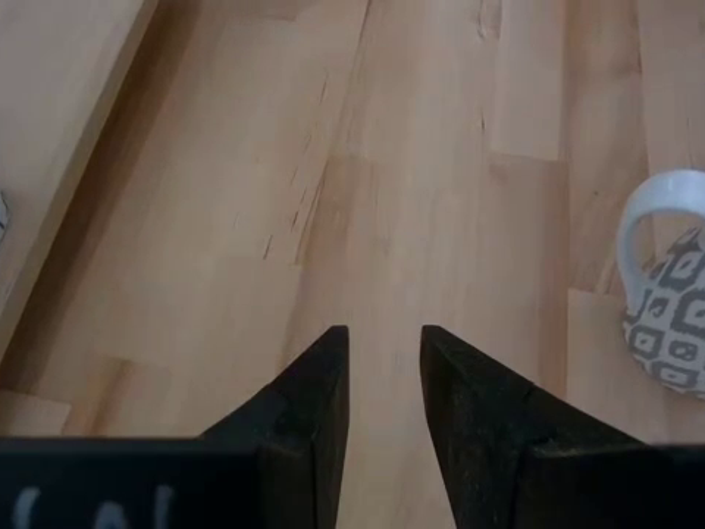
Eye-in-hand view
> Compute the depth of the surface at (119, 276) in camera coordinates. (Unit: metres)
About 0.245 metres from the camera.
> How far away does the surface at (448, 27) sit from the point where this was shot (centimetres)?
Estimated at 32.0 centimetres.
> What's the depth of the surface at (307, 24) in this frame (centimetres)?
32.1 centimetres, roughly.
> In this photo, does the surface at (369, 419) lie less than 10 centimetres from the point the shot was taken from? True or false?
false
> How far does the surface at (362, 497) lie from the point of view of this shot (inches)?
The depth is 8.0 inches.
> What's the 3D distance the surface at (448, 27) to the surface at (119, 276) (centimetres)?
Estimated: 26.0 centimetres.
